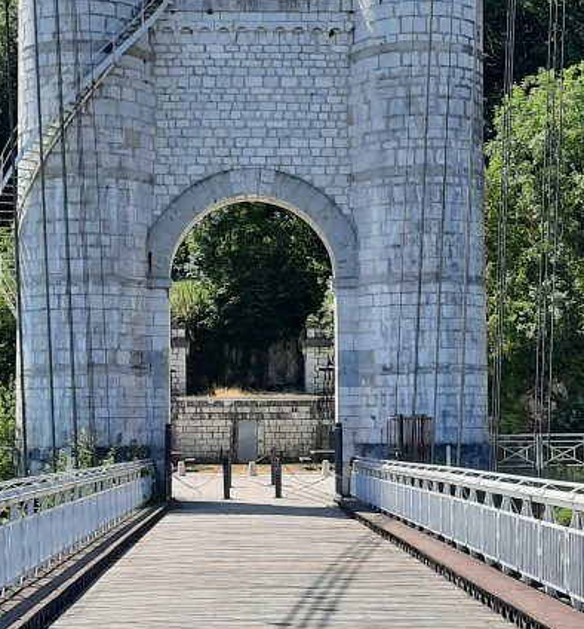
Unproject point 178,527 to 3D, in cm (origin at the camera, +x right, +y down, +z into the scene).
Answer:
(-131, 246, 1690)

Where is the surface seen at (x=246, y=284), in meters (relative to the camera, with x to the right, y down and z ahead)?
(-1.16, -0.78, 37.36)

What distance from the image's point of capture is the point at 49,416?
21.5 meters

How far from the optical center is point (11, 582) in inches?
363

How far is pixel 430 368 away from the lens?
2166 centimetres

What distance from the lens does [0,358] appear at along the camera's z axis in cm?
3376

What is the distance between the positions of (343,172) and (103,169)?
3.67 m

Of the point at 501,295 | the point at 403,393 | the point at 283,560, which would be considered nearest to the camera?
the point at 283,560

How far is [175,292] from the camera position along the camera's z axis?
127 feet

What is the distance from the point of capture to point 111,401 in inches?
850

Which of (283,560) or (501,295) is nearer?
(283,560)

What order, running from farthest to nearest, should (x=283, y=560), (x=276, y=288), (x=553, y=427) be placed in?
(x=276, y=288) > (x=553, y=427) > (x=283, y=560)

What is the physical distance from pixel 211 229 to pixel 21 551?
28.7m

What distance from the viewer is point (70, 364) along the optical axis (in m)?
20.8

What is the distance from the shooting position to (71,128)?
70.9ft

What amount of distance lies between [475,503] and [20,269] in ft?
39.6

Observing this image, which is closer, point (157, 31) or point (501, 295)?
point (501, 295)

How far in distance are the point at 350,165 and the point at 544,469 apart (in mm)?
7963

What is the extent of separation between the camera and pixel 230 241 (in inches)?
1484

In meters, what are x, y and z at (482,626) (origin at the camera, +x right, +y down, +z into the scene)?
(1.09, 1.79, 8.39)

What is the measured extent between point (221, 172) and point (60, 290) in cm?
304

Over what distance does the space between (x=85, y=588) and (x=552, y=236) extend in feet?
76.7

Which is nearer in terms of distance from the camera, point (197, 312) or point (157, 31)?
point (157, 31)
